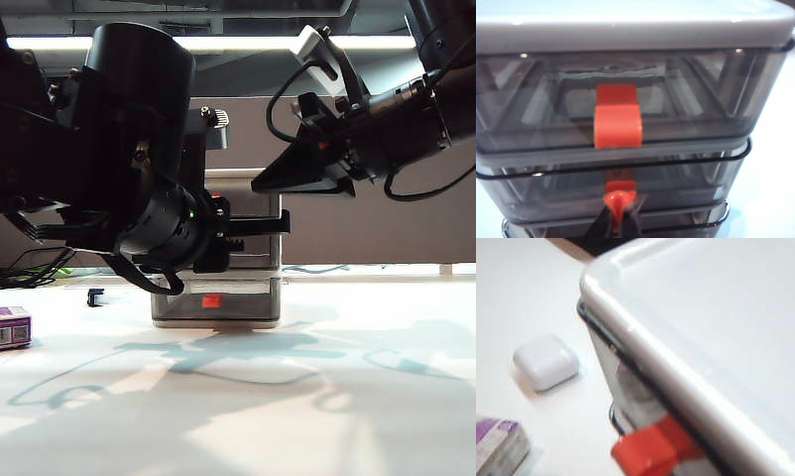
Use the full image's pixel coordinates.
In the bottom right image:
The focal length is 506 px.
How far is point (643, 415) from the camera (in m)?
0.162
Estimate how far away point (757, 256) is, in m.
0.155
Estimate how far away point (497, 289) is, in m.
0.547
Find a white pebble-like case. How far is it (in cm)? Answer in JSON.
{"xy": [544, 363], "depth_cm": 38.9}
